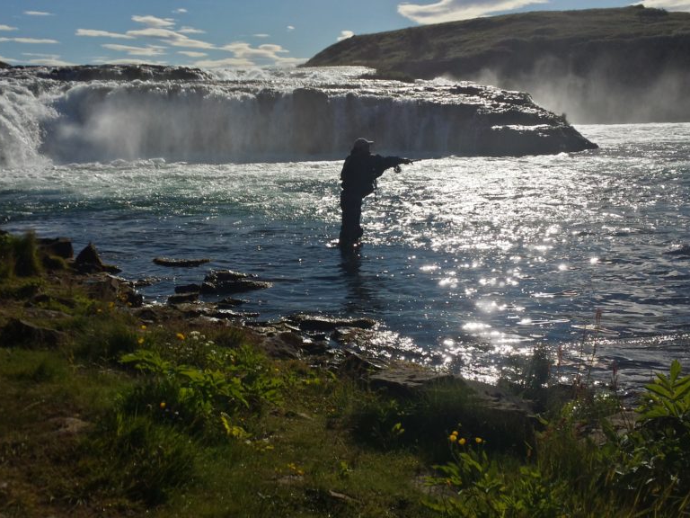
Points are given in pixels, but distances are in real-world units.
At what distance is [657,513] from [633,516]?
125mm

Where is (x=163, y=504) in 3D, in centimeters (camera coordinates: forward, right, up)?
(492, -114, -154)

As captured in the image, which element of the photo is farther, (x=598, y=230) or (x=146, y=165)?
(x=146, y=165)

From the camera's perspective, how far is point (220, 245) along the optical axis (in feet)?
67.8

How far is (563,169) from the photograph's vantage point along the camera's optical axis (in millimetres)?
37546

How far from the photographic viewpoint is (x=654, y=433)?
5343 mm

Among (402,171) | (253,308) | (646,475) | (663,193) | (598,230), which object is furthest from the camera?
(402,171)

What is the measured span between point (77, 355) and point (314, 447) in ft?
9.82

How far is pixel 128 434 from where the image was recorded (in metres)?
5.39

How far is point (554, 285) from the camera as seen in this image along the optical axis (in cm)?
1623

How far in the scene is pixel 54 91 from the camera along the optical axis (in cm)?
4253

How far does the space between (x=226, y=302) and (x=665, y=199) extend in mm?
18514

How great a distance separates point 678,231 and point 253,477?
1882 cm

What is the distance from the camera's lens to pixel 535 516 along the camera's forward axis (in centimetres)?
427

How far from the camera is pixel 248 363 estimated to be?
8.19m

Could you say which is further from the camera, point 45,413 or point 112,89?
point 112,89

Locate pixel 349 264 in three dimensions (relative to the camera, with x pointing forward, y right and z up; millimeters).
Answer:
(18379, 92, -136)

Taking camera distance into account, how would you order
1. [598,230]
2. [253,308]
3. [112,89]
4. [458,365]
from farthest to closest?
[112,89]
[598,230]
[253,308]
[458,365]

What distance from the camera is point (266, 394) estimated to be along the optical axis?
23.4ft

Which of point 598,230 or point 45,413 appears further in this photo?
point 598,230

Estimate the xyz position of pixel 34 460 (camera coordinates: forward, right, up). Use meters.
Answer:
(5.15, -2.04, -1.33)

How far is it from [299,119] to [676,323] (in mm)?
35860

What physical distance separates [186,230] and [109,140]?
21.0 m
